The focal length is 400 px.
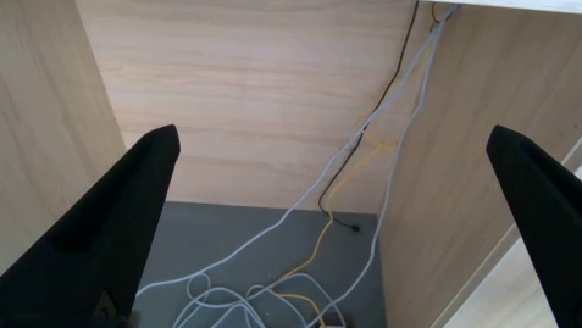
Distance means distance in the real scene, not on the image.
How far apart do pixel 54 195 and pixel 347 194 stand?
76.6 cm

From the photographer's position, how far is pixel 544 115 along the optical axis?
1.594 ft

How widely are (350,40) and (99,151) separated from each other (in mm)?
639

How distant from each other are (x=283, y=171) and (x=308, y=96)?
281 millimetres

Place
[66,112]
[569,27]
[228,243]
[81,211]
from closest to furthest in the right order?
1. [81,211]
2. [569,27]
3. [66,112]
4. [228,243]

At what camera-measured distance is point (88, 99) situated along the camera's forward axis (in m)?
0.93

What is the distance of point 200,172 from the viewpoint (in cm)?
122.7

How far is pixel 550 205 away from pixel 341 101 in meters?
0.92

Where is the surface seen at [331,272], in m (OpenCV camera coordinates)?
(0.121, 0.318, 1.195)

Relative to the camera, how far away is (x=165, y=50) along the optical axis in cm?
92.8

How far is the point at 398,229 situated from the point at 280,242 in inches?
14.66

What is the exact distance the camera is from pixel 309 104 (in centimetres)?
101.5

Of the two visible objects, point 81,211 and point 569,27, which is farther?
point 569,27

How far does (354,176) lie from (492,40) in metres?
0.62

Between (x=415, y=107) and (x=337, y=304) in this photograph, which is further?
(x=337, y=304)

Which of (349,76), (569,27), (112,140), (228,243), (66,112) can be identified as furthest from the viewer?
(228,243)

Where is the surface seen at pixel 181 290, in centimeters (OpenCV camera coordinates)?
(-30.3, 35.7, 117.0)

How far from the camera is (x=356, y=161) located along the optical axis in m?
1.14

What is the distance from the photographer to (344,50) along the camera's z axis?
0.90 metres

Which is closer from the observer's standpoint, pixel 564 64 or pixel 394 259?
pixel 564 64

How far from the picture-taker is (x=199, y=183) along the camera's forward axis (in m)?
1.27

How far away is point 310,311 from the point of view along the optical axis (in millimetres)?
1131

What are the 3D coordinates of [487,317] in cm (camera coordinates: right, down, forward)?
(33.9, 26.4, 69.5)
